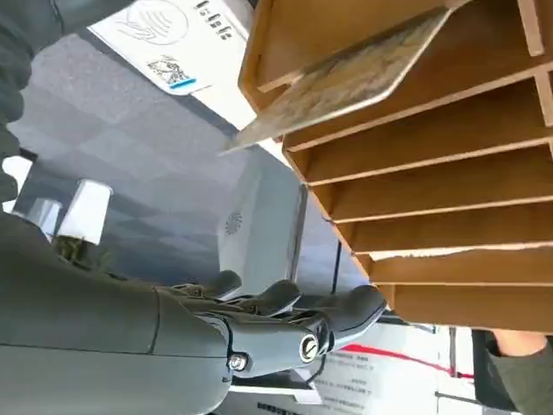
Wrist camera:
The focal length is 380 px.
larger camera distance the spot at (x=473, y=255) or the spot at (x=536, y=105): the spot at (x=473, y=255)
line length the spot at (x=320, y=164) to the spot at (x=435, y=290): 4 inches
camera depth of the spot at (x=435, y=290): 9 inches
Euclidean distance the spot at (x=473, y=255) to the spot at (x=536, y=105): 4 inches
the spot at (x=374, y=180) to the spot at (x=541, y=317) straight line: 4 inches
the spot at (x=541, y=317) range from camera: 7 inches
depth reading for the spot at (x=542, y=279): 7 inches
